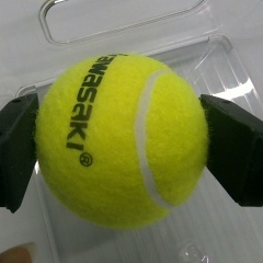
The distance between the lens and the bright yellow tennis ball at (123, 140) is 76 millimeters.
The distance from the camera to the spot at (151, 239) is 134 millimeters.
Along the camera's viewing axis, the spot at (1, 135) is 73 millimeters out.
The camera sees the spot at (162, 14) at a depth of 174 millimeters.
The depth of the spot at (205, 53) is 169 millimeters.
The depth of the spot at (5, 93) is 147 millimeters.
